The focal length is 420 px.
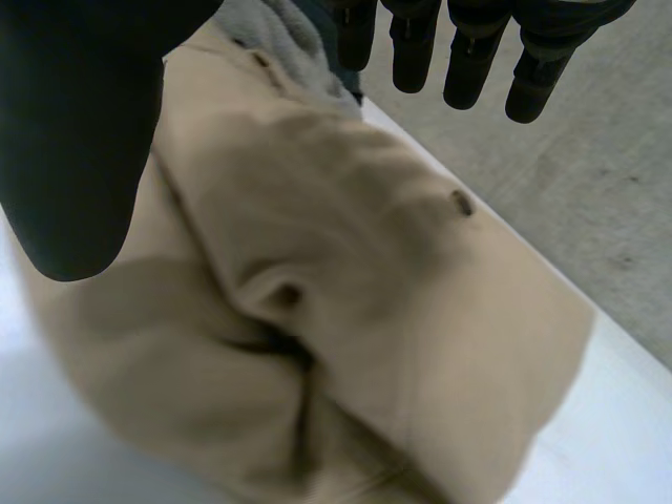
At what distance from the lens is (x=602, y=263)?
62.5 cm

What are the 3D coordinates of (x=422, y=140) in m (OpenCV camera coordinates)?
(0.177, -0.212, 0.809)

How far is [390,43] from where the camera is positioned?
84.9 centimetres

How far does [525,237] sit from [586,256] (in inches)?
3.71

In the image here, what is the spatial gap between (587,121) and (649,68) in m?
0.096

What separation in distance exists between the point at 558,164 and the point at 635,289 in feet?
0.722

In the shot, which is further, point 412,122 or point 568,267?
point 412,122

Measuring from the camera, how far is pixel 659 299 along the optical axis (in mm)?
582

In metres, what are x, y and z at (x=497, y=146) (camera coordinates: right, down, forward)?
(0.287, -0.178, 0.719)

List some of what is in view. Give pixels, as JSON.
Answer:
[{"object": "tan garment", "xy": [347, 315]}]

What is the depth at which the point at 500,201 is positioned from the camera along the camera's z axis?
2.358 ft

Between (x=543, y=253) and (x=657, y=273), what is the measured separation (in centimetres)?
15.2

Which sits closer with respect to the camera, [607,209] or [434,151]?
[607,209]

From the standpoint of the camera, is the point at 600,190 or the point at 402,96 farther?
the point at 402,96

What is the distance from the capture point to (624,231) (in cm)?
60.7

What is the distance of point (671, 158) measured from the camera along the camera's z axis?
22.49 inches

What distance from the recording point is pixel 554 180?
0.664m

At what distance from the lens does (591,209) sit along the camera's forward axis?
2.074ft
